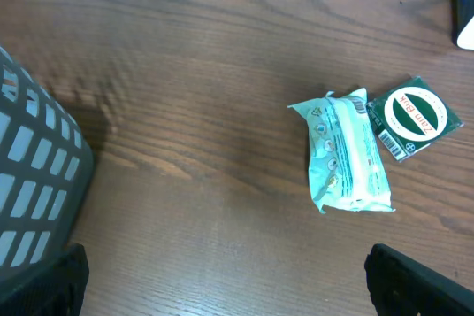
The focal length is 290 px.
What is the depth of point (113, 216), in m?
0.296
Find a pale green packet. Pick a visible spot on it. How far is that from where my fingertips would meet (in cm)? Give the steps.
Where the fingertips would meet: at (222, 261), depth ~ 9.5 cm
Pale green packet: at (349, 186), depth ~ 24.8 cm
Ahead = object depth - fingertip depth = 24.8 - 9.5 = 15.3 cm
Right of the fingertips ~ 10.8 cm
Down from the fingertips ~ -1.1 cm
Total distance = sqrt(ahead**2 + right**2 + down**2) = sqrt(15.3**2 + 10.8**2 + (-1.1)**2) = 18.8 cm
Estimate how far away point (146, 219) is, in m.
0.292
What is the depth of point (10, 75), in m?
0.177
